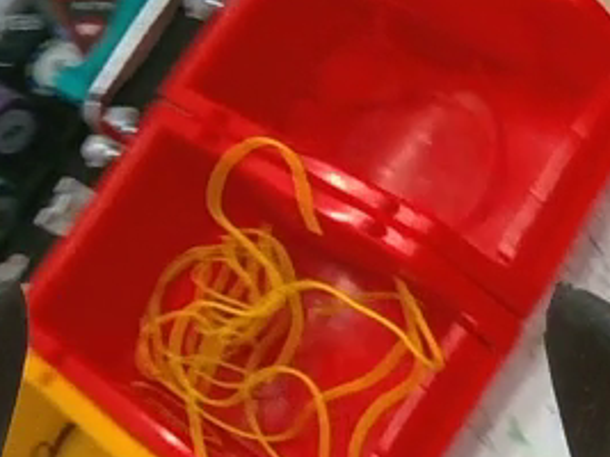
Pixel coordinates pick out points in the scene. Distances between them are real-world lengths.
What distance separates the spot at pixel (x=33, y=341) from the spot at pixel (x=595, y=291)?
23.8 cm.
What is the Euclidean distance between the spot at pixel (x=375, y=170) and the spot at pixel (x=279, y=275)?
7.5 cm.
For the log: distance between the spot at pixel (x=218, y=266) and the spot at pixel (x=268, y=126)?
7.5 cm.
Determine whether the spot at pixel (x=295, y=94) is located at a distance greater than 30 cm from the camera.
Yes.
